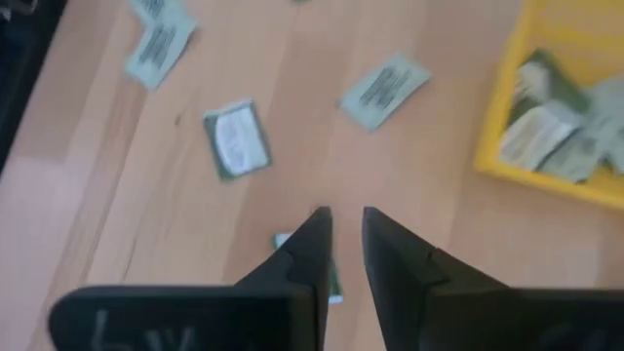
The actual distance between the spot at pixel (436, 175) and the spot at pixel (48, 97) is close to 293 mm.
The distance from the camera to the spot at pixel (48, 97) is 238 mm.
Measured from the camera, the spot at pixel (436, 175) is 214 mm away.
The distance separating the spot at pixel (587, 262) and the spot at pixel (282, 42) is roughly 255 mm.
The depth of the spot at pixel (587, 262) is 201 mm.
